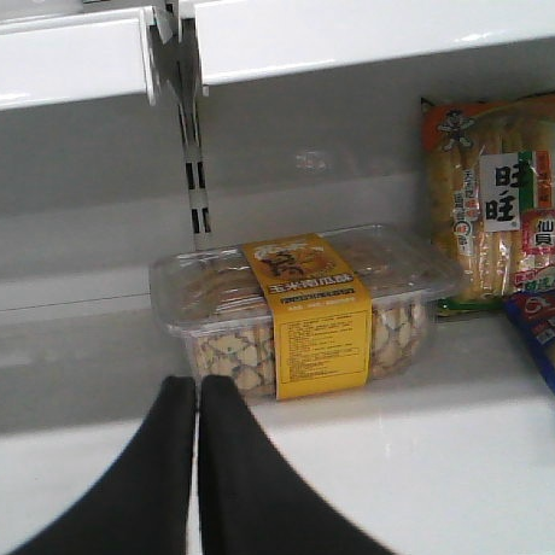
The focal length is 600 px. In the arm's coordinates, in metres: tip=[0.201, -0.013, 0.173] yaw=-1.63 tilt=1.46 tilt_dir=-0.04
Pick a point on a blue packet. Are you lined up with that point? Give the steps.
Blue packet: at (554, 350)
Spot straight below the gripper: below the picture
Gap right in the picture ≈ 0.247 m
Gap up in the picture ≈ 0.284 m
Picture right, in the arm's axes = (cos(yaw), sin(yaw)) = (cos(-1.63), sin(-1.63)) = (-0.059, -0.998)
Picture up, in the arm's axes = (-sin(yaw), cos(yaw)) = (0.998, -0.059)
Move = gap right × picture right + gap up × picture up = 0.247 × (-0.059, -0.998) + 0.284 × (0.998, -0.059) = (0.269, -0.263) m
Goal = tip + move = (0.201, -0.013) + (0.269, -0.263) = (0.470, -0.276) m
Length of the move = √(0.269² + (-0.263)²) = 0.376 m
Lined up (within 0.02 m)? 0.376 ≥ 0.02, so no
